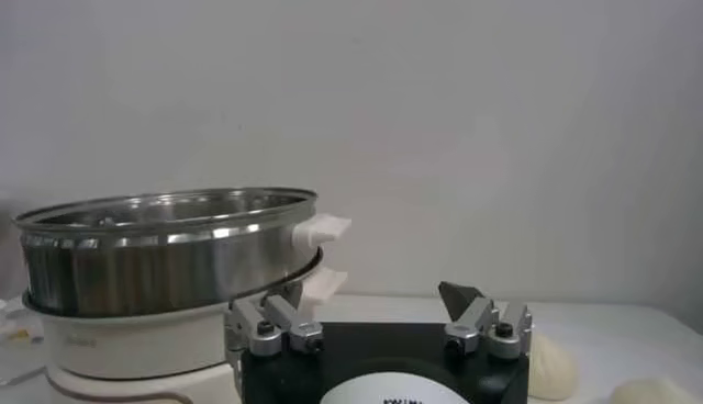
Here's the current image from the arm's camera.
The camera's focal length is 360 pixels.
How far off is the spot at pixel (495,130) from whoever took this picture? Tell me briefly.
59.9 centimeters, roughly.

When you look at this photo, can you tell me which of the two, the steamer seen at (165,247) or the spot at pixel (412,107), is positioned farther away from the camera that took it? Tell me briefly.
The spot at pixel (412,107).

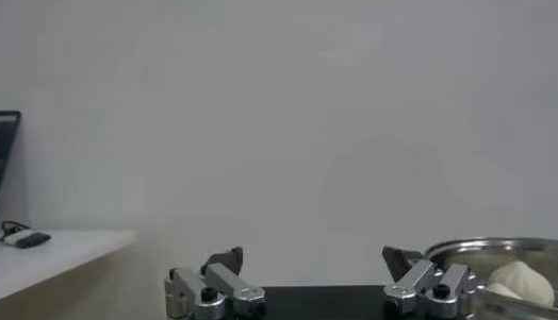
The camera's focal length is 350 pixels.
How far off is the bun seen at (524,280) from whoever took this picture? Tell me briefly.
42.2 centimeters, roughly.

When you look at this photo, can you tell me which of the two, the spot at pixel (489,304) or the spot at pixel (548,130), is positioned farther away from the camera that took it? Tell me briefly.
The spot at pixel (548,130).

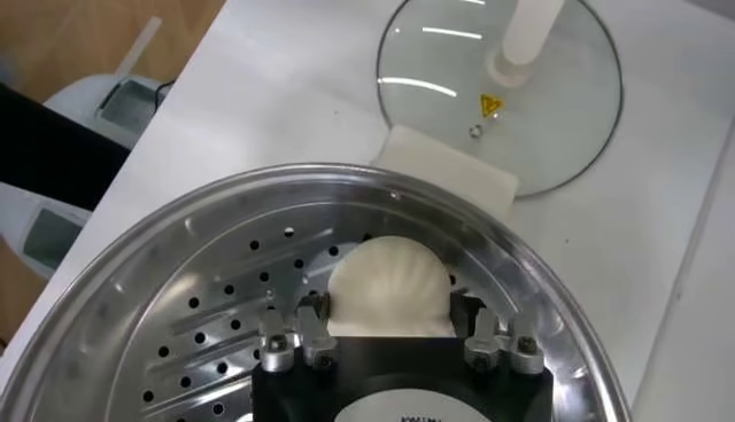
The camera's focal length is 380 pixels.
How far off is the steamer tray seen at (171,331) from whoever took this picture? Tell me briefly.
24.5 centimeters, roughly.

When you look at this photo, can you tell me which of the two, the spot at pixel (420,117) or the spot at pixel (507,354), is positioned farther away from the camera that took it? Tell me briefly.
The spot at pixel (420,117).

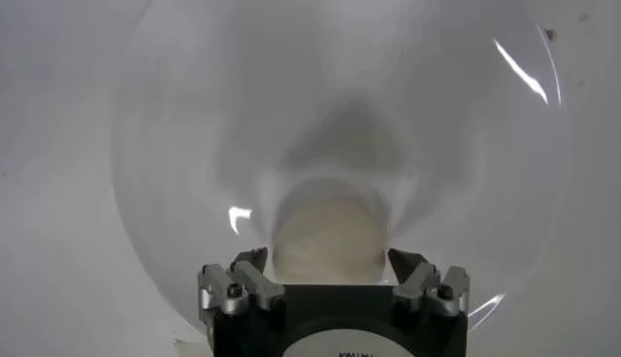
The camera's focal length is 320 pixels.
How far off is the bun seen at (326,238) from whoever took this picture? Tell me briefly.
24.0 centimeters, roughly.

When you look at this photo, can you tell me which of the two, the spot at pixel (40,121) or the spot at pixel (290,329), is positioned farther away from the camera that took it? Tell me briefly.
The spot at pixel (40,121).

